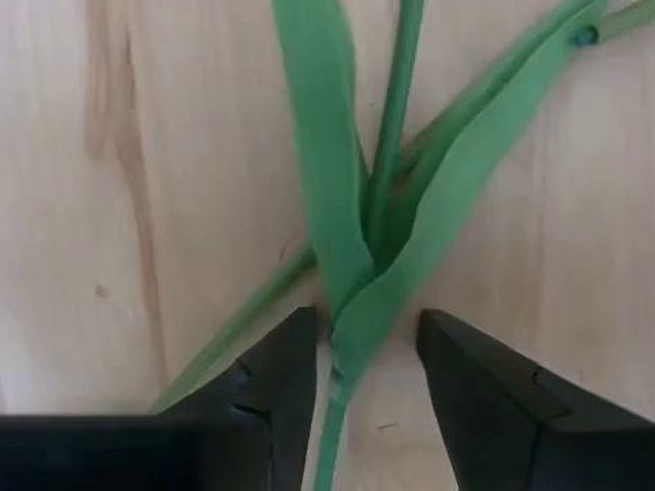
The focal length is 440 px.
lens-to-leafy green stem @ [359, 292] distance: 0.096 metres
the leafy green stem @ [359, 292] left/right from fingers: 0.005 metres to the left
wrist cam up-down from the gripper's centerline to the leafy green stem @ [359, 292]: 0.013 metres up
